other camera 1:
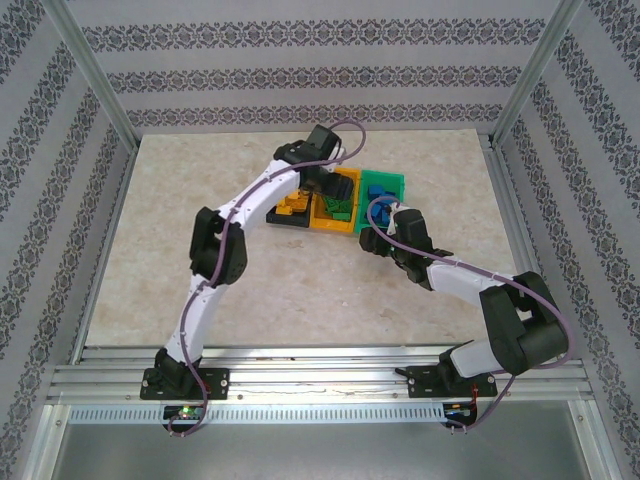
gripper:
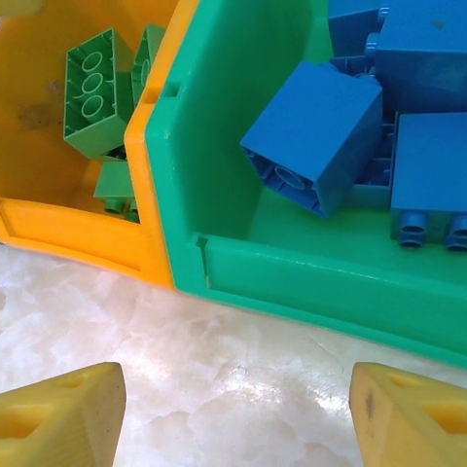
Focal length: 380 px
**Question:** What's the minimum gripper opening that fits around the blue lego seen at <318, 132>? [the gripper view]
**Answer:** About 0.041 m, judging by the image.

